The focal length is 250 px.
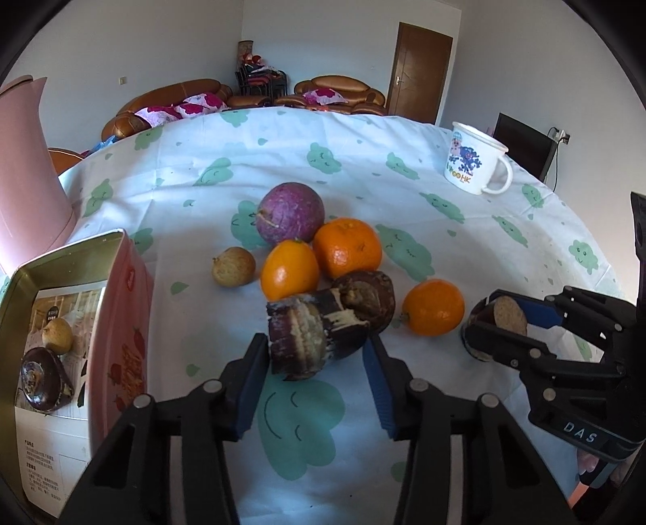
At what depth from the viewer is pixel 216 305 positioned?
0.148 meters

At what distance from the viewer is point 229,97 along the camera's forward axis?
257.0 cm

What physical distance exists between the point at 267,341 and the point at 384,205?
198mm

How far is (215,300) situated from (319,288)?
6.9cm

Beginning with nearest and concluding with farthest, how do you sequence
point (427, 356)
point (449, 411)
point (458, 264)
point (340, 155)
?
point (449, 411) → point (427, 356) → point (458, 264) → point (340, 155)

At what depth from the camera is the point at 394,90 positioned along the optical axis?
117.75 inches

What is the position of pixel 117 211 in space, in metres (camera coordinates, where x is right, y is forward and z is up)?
(-0.229, 0.209, 0.075)

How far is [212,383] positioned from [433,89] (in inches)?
178.39

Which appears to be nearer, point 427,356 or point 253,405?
point 253,405

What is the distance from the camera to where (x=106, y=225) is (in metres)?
0.194

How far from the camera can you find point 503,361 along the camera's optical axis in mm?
101

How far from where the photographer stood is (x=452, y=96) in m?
2.614

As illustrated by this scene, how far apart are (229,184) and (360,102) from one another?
3507 mm

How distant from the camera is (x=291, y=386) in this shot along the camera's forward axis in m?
0.118

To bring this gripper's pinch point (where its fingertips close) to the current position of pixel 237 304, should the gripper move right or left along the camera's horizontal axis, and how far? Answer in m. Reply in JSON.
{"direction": "left", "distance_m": 0.050}

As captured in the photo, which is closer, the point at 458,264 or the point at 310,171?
the point at 458,264

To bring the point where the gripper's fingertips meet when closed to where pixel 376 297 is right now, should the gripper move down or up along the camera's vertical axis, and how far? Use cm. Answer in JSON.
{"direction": "up", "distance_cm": 2.3}

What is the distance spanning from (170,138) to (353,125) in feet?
0.896

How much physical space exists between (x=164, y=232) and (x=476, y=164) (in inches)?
15.90

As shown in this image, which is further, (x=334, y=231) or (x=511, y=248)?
(x=511, y=248)

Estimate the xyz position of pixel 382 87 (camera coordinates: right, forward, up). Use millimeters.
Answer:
(1051, 2981, 3011)

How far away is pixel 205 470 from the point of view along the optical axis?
0.042 metres

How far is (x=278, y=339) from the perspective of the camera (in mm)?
102

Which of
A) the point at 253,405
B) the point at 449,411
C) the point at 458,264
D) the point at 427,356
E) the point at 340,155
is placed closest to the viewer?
the point at 449,411

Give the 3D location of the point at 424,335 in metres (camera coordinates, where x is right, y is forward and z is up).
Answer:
(0.066, 0.137, -0.036)

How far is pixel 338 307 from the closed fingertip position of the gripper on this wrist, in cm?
2.9

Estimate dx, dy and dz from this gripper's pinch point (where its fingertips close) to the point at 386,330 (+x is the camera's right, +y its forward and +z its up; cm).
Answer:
(4.3, 1.5, 0.1)
